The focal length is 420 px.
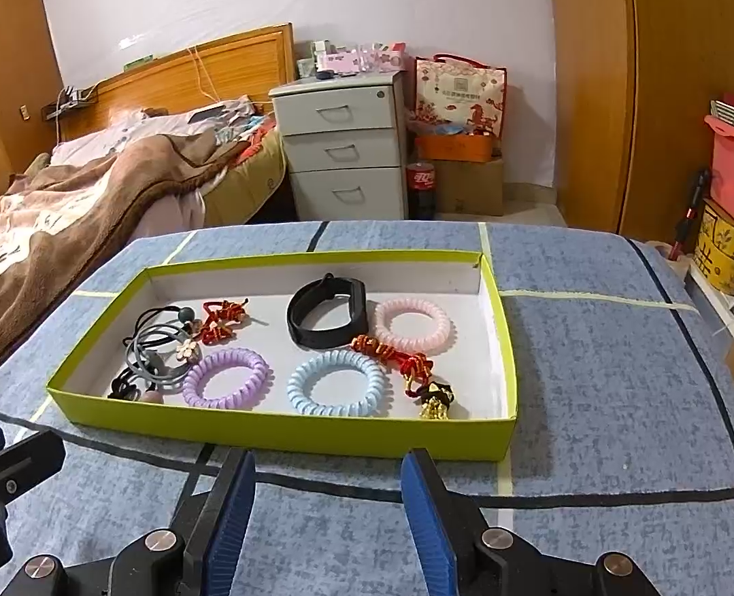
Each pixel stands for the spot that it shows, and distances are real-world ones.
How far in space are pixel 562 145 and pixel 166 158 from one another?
1360mm

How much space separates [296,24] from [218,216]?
1.055 metres

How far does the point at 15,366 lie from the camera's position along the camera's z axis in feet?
0.901

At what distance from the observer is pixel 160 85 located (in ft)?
5.302

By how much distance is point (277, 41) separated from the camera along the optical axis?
1.453 meters

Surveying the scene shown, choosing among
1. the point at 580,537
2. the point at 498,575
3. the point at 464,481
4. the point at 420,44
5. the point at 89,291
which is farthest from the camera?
the point at 420,44

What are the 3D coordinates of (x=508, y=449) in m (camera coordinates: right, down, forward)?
(0.072, 0.073, 0.191)

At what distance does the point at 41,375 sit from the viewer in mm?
263

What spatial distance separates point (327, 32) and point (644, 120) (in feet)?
4.167

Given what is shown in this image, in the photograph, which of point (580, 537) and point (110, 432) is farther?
point (110, 432)

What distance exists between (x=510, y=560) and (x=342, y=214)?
1.435 meters

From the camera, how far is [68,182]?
1201 millimetres

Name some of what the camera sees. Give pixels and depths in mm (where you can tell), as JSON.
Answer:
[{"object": "purple coil band", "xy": [228, 378]}, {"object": "shallow green box", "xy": [274, 433], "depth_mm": 189}, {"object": "black wristband", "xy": [326, 310], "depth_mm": 297}, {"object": "blue coil band", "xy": [337, 383]}, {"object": "pink coil band", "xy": [411, 325]}]

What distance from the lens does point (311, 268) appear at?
1.016ft

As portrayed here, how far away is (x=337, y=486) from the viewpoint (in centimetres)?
18.1

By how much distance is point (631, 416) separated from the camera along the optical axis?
0.195 meters

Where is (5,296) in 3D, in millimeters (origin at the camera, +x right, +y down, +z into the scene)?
(-624, -29, 530)

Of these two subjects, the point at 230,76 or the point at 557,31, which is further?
the point at 230,76
